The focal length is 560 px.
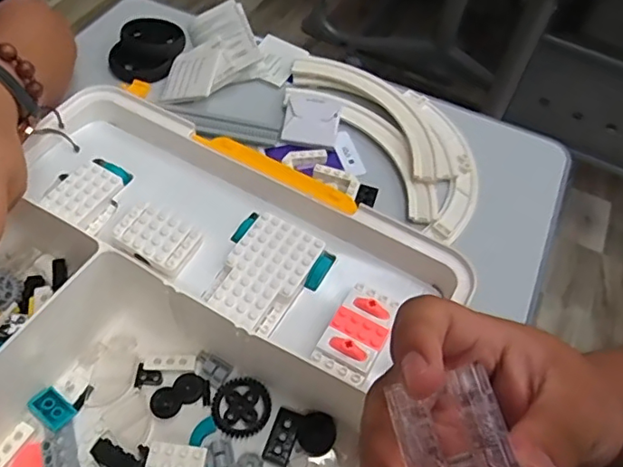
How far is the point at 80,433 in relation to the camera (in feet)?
1.08

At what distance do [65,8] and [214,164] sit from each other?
1.62 m

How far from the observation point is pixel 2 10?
0.44 m

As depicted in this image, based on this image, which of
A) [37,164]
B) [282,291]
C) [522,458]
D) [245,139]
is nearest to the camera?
[522,458]

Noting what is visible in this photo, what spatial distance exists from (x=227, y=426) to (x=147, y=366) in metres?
0.06

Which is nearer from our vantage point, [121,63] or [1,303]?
[1,303]

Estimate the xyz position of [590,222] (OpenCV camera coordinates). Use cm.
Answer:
(62.7, -2.5, 125.7)

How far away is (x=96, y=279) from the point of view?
36.5 cm

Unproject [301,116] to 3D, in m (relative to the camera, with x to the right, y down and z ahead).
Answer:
(-0.008, -0.104, 0.497)

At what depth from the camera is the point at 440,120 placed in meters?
0.52

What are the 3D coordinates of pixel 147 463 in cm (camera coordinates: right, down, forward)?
(-9.0, 12.7, 30.8)

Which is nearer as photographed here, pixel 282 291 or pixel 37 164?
pixel 282 291

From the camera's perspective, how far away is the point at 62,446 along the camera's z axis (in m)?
0.32

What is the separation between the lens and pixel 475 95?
57.02 inches

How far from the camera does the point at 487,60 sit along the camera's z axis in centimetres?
133.7

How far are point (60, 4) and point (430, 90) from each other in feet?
3.76

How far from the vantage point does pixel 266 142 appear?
0.49m

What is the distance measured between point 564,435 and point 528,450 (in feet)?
0.06

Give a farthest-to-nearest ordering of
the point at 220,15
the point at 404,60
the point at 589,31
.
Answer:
the point at 404,60, the point at 589,31, the point at 220,15

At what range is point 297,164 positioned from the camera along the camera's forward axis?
1.562ft

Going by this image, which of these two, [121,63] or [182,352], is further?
[121,63]

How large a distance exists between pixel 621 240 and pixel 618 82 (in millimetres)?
397

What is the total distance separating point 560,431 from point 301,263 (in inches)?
7.44
